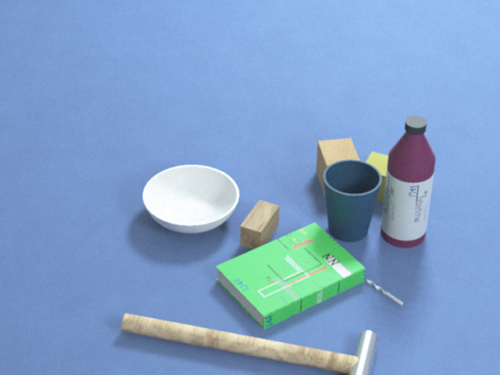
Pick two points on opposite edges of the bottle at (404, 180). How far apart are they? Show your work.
True size ~ 6.5 cm
Edge pixels: (386, 178), (431, 184)
Apparent size = sqrt((431 - 386)**2 + (184 - 178)**2) = 45 px
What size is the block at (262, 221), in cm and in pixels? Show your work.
True size ~ 7.7 cm
Edge pixels: (245, 246), (274, 204)
Apparent size = sqrt((274 - 245)**2 + (246 - 204)**2) = 51 px
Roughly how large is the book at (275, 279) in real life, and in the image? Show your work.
True size ~ 17.6 cm
Edge pixels: (236, 299), (342, 248)
Apparent size = sqrt((342 - 236)**2 + (299 - 248)**2) = 118 px
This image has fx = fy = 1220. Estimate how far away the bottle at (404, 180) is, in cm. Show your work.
Distance from the camera = focal length * true size / apparent size = 1220 * 6.5 / 45 = 176.2 cm
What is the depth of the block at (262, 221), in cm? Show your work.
Distance from the camera = focal length * true size / apparent size = 1220 * 7.7 / 51 = 184.2 cm
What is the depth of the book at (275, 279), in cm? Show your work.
Distance from the camera = focal length * true size / apparent size = 1220 * 17.6 / 118 = 182.0 cm
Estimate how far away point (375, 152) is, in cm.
189.5
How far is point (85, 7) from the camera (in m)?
2.332
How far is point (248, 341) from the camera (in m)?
1.609
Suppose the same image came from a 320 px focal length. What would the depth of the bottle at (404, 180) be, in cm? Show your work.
Distance from the camera = focal length * true size / apparent size = 320 * 6.5 / 45 = 46.2 cm
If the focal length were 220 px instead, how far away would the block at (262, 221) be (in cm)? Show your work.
Distance from the camera = focal length * true size / apparent size = 220 * 7.7 / 51 = 33.2 cm
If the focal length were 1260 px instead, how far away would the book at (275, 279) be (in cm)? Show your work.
Distance from the camera = focal length * true size / apparent size = 1260 * 17.6 / 118 = 187.9 cm
